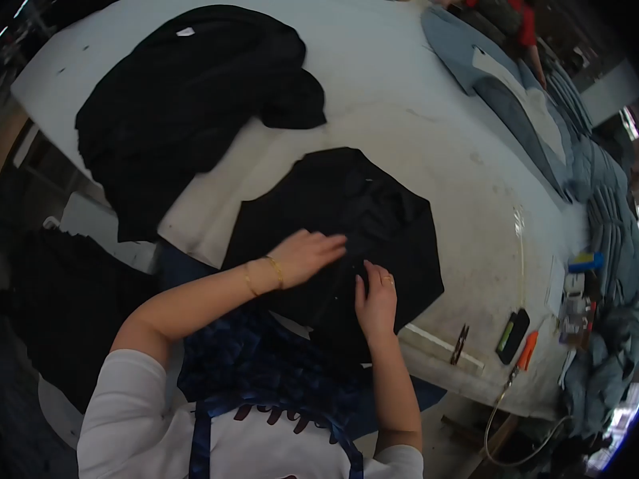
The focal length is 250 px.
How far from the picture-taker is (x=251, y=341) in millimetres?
476

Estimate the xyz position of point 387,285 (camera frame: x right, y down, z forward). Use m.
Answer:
(0.116, 0.078, 0.402)

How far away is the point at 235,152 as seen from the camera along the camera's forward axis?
46.9 cm

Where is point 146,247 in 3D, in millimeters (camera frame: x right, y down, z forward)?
(-418, 17, 488)

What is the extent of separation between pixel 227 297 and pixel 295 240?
0.15m

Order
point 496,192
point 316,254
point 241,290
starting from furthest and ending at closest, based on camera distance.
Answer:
point 496,192
point 316,254
point 241,290

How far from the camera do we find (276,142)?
1.607 ft

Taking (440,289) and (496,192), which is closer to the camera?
(440,289)

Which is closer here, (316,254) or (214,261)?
(316,254)

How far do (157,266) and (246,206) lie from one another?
292 millimetres

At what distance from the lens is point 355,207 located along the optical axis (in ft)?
1.61

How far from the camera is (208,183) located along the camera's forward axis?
45.2 centimetres

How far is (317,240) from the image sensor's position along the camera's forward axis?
0.41 metres

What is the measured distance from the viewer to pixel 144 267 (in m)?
0.49

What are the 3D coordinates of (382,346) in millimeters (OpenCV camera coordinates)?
(105, 171, 363)

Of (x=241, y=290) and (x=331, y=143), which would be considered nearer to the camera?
(x=241, y=290)

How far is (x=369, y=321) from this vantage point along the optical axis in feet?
1.25

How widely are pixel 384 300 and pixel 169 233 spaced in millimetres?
427

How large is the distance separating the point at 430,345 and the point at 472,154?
57.2cm

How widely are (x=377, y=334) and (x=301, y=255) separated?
0.18 metres

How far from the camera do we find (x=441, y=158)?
1.933ft

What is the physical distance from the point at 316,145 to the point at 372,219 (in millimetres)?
203

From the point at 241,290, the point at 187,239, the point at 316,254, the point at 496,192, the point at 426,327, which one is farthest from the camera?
the point at 496,192
